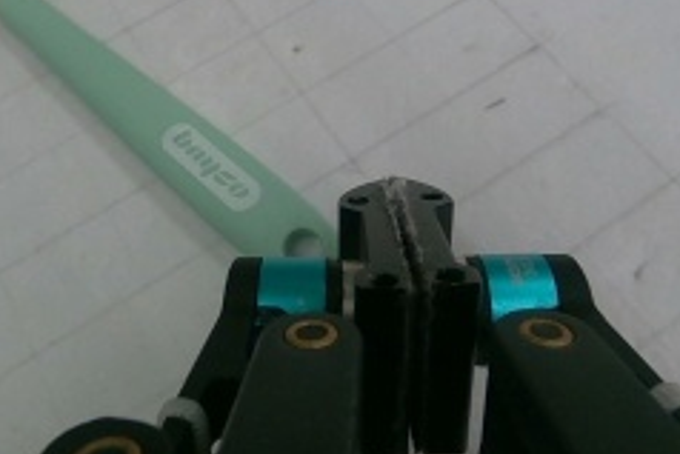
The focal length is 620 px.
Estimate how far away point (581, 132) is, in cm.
12.2
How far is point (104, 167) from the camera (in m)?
0.129
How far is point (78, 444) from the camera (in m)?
0.056
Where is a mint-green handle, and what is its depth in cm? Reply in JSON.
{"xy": [238, 195], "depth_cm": 12.1}
